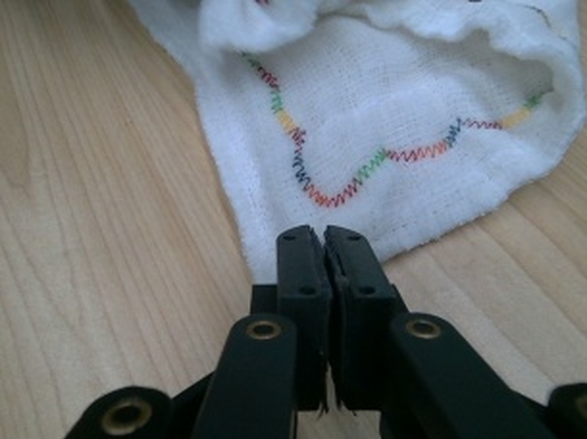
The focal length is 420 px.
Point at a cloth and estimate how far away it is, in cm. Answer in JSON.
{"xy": [391, 108], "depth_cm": 14.0}
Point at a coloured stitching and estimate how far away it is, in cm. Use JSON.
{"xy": [422, 153], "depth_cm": 13.5}
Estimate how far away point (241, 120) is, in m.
0.13
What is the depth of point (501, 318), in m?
0.11
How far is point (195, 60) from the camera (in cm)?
15.2
